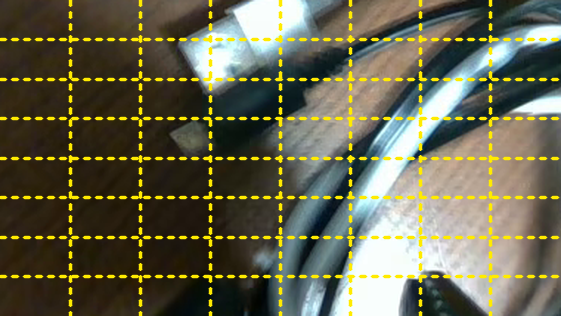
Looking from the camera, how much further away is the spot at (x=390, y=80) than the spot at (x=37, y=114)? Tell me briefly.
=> 2.7 cm farther.
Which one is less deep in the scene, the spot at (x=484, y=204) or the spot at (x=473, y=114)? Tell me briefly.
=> The spot at (x=473, y=114) is closest.
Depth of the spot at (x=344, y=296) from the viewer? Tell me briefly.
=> Roughly 12.0 cm.
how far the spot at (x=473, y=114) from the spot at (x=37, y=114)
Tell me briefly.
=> My estimate is 7.6 cm.
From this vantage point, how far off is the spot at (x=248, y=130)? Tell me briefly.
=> 9.8 cm from the camera.
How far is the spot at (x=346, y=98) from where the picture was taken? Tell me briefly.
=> It's roughly 11.1 cm from the lens.
